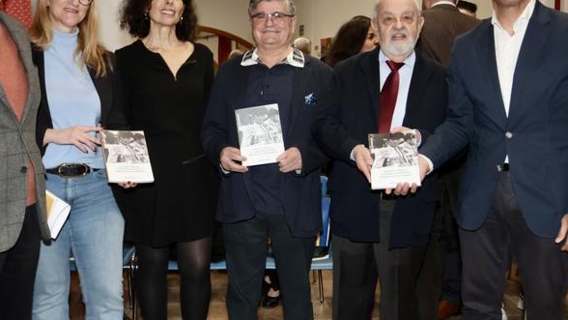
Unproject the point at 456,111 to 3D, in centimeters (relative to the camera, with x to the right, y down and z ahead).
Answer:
(70, -20, 259)

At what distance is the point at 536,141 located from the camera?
234 centimetres

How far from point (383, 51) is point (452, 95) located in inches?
13.4

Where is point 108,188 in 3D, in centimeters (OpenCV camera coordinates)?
(-69, 11, 249)

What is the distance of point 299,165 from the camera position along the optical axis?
106 inches

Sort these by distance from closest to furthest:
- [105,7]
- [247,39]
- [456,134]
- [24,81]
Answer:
1. [24,81]
2. [456,134]
3. [105,7]
4. [247,39]

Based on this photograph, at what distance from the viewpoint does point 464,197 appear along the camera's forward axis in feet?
8.37

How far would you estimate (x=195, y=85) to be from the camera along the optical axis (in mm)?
2819

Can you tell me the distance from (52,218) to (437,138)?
4.91ft

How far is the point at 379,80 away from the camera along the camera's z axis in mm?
2692

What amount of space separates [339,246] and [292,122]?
0.58m

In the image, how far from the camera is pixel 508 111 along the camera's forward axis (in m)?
2.39

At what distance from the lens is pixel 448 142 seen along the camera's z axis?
2552 millimetres

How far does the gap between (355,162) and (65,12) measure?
1272mm

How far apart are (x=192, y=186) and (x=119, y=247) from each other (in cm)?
45

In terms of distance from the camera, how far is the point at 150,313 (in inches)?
115

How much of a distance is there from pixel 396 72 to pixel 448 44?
4.31ft

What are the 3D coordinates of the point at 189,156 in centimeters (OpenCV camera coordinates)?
(-41, -2, 280)

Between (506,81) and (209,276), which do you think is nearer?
(506,81)

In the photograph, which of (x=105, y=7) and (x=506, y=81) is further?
(x=105, y=7)

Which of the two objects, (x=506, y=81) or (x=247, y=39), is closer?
(x=506, y=81)

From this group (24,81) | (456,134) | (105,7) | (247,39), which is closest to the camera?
(24,81)

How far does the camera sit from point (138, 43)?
2.80 metres
